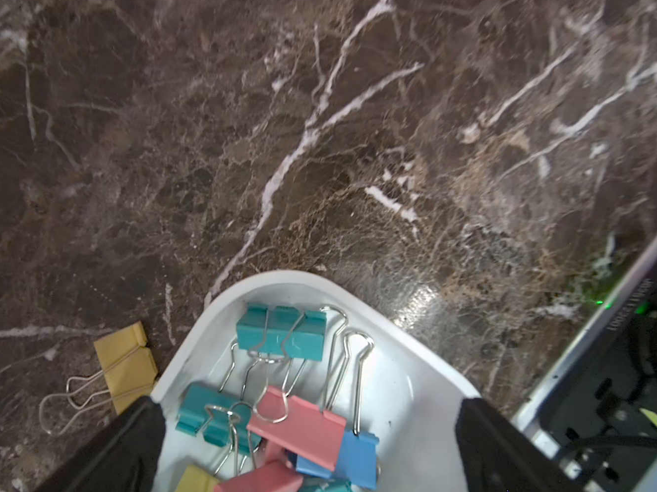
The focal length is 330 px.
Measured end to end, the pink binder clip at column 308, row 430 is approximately 1.9 in.
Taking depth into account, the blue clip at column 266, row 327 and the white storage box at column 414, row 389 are 4.1 in apart.
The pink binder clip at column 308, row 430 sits 7.3 in from the camera.
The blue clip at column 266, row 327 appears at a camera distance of 7.7 in.
